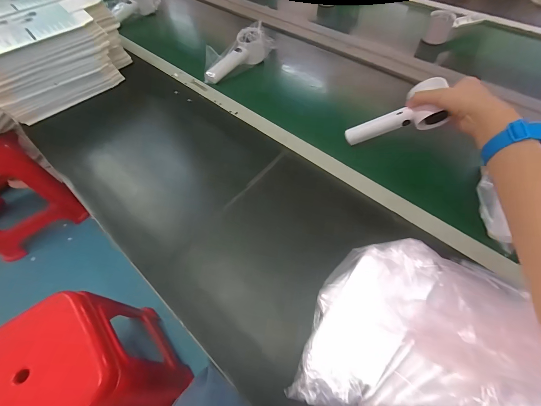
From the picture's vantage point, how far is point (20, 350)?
54.6 centimetres

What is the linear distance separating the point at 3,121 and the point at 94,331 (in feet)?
2.629

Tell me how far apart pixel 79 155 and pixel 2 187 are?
3.421ft

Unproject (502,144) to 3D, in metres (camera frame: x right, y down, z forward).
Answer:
(0.246, -0.062, 0.284)

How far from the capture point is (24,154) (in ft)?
3.339

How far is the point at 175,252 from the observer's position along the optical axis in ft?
1.334

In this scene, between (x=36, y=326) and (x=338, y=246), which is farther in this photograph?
(x=36, y=326)

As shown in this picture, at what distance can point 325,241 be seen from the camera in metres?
0.426

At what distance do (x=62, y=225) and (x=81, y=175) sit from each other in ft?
3.119

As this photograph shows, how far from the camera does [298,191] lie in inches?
17.47

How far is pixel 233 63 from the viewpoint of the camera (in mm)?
594

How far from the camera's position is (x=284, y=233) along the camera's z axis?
43.6 centimetres

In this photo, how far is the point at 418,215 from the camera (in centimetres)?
38.3

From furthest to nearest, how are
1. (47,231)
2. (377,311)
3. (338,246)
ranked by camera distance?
1. (47,231)
2. (338,246)
3. (377,311)

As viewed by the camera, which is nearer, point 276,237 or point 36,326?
point 276,237

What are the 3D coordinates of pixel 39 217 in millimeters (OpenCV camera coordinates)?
(-951, 58, 1104)

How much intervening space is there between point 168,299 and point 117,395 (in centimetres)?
38.7

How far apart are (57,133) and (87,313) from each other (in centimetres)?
41.3

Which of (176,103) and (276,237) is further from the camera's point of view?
(176,103)

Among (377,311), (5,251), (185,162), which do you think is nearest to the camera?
(377,311)

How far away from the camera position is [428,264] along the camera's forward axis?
0.321 m

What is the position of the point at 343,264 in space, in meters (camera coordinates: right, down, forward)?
(0.092, 0.078, 0.337)

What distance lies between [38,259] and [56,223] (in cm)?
16.5
